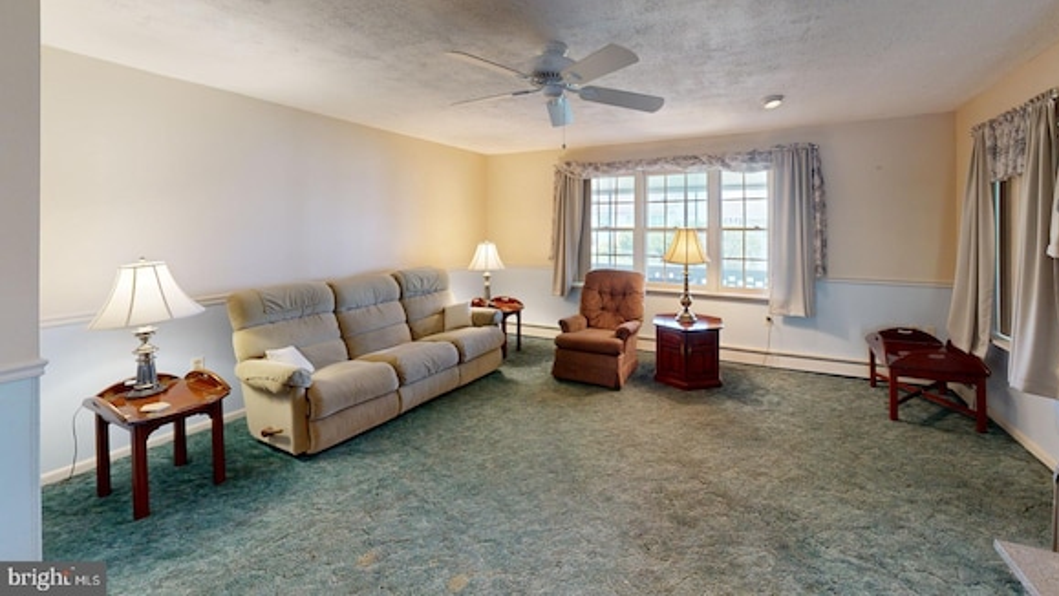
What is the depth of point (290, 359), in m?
2.979
